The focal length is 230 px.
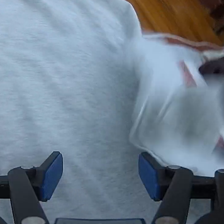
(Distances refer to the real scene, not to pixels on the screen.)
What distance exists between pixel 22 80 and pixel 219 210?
0.20 m

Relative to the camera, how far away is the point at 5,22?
0.23 m

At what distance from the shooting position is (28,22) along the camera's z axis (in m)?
0.25

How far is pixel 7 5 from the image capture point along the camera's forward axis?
0.784 feet

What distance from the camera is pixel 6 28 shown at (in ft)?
0.74

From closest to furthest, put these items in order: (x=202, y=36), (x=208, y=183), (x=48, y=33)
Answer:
1. (x=208, y=183)
2. (x=48, y=33)
3. (x=202, y=36)

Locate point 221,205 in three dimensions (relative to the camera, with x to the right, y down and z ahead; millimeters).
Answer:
(38, 32, 68)

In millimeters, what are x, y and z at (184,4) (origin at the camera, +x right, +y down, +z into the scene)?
(260, -377, 717)

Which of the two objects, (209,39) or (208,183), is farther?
(209,39)

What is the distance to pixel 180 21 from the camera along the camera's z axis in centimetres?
59.3

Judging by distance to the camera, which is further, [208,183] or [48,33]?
[48,33]

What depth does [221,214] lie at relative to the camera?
0.207 ft

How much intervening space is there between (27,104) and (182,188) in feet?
0.53

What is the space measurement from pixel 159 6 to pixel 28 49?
0.44m

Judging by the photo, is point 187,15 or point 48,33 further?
point 187,15

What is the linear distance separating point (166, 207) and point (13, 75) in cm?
18.9

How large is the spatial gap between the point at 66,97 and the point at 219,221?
19.5cm

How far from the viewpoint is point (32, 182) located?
9.2 centimetres

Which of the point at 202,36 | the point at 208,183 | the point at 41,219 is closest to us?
the point at 41,219

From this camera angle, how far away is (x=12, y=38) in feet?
0.74

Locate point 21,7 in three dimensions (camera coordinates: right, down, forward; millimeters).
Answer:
(-113, -132, 251)

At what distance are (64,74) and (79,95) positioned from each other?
2.8 centimetres

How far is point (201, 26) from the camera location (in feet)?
2.34
